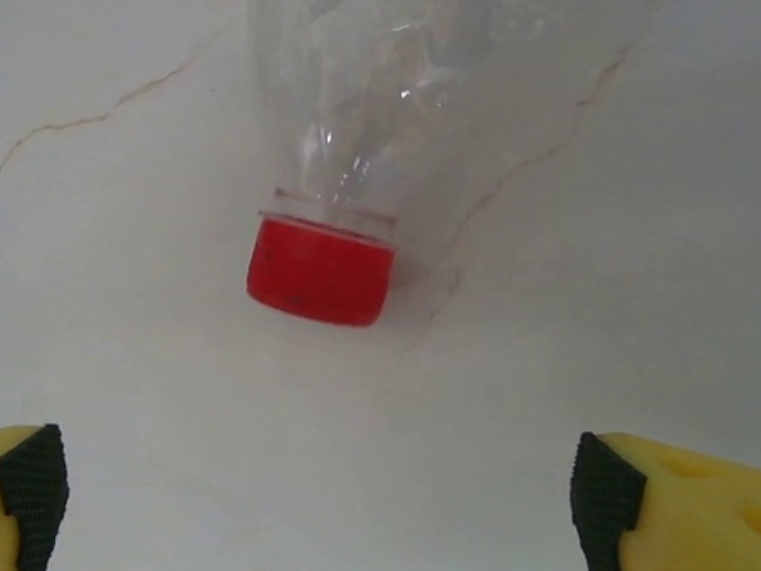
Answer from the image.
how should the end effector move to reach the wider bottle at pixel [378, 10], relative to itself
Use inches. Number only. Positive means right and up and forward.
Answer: 0.5, 1.9, 3.4
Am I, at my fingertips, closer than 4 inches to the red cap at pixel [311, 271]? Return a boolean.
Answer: true
